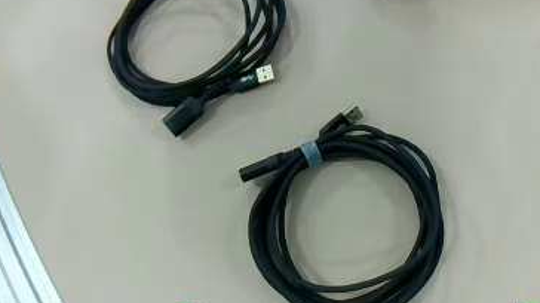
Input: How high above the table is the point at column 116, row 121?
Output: 0 millimeters
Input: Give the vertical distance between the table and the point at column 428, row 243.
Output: 17 millimeters
